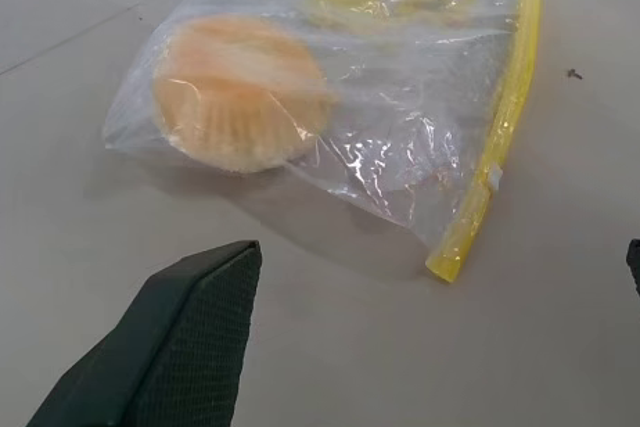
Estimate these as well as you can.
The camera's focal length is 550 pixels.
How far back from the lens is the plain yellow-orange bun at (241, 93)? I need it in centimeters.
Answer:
18.1 centimeters
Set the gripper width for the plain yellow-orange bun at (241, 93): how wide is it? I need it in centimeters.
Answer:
5.8 centimeters
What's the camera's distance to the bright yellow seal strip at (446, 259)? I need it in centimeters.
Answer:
16.9 centimeters
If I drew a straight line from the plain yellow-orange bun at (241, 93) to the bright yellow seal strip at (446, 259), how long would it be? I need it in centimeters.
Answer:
8.6 centimeters
